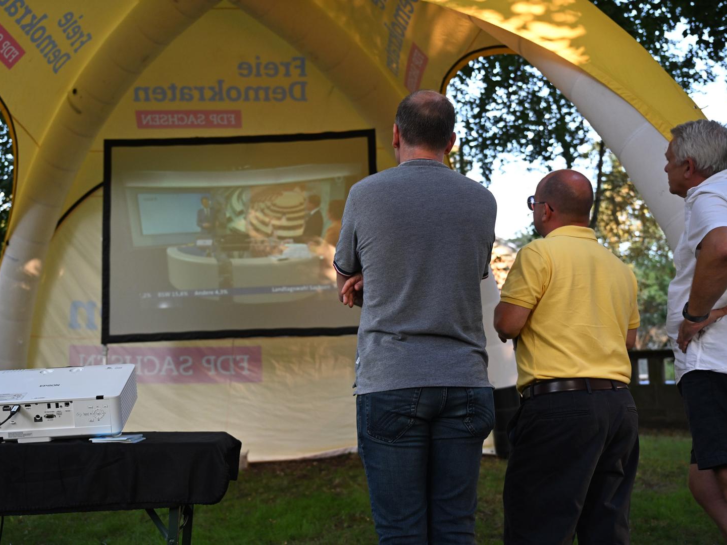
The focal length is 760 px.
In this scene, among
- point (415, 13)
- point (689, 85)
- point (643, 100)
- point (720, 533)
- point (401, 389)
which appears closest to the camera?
point (401, 389)

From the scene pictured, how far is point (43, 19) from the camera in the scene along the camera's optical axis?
6.11 m

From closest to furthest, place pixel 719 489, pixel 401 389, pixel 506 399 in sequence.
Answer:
pixel 401 389 → pixel 719 489 → pixel 506 399

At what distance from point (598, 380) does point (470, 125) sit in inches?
310

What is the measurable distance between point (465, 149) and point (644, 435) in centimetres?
473

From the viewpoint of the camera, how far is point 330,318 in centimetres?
737

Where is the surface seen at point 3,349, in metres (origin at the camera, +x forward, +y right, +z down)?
(6.70, -3.25, 0.70)

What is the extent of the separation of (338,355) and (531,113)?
155 inches

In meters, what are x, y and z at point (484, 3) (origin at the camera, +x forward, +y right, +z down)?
(3.94, 0.63, -1.40)

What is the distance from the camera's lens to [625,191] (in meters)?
14.7

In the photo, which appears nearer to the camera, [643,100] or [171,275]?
[643,100]

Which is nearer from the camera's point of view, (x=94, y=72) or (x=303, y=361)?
(x=94, y=72)

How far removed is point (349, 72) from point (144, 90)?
2220 millimetres

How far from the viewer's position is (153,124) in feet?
24.0

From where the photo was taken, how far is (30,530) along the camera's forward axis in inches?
179

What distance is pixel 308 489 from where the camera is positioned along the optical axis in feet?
19.9

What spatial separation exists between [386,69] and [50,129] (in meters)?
2.96

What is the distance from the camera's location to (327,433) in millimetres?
7508

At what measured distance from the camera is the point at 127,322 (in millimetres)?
7135

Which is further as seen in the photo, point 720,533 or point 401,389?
point 720,533

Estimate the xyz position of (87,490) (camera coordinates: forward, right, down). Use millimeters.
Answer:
(2347, -868, 686)

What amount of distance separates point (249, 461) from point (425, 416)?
5779 millimetres

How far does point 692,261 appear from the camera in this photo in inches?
101
